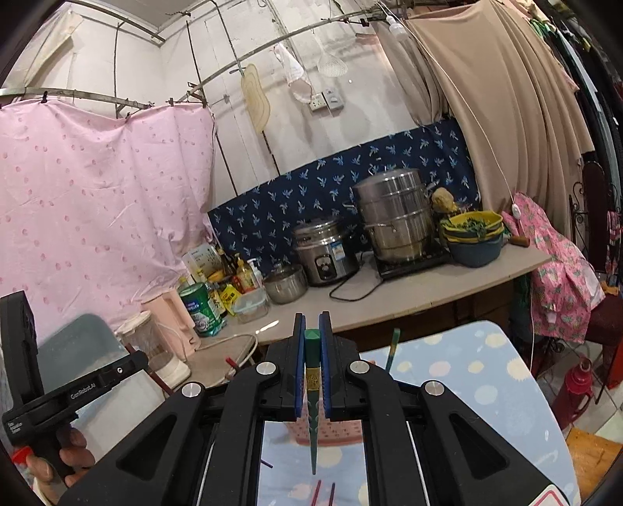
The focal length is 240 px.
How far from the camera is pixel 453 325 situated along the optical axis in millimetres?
768

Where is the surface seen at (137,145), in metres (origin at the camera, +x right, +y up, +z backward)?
(-0.844, 0.560, -0.831)

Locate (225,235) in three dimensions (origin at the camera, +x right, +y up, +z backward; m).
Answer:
(-0.510, 0.151, -1.335)

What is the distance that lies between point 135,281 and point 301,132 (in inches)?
42.78

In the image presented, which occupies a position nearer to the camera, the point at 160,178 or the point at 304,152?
the point at 160,178

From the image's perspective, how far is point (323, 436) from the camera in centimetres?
34.5

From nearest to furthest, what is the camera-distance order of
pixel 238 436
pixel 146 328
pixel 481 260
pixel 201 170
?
pixel 238 436 → pixel 146 328 → pixel 481 260 → pixel 201 170

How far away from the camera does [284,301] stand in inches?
39.00

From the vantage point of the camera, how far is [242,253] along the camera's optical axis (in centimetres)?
136.6

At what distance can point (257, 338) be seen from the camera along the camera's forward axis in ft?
2.56

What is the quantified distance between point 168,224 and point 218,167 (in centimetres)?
50.4

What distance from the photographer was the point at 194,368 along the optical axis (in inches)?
25.20

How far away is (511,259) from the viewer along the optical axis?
24.51 inches

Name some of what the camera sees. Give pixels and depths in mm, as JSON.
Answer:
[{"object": "counter", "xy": [428, 296], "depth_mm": 660}, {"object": "pink utensil basket", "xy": [327, 432], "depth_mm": 338}, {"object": "green chopstick", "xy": [392, 348], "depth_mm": 265}]

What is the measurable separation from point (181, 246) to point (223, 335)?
0.54 metres

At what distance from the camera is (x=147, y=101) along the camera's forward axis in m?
0.96

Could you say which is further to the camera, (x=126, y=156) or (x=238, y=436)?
(x=126, y=156)

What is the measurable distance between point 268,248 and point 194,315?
60.0cm
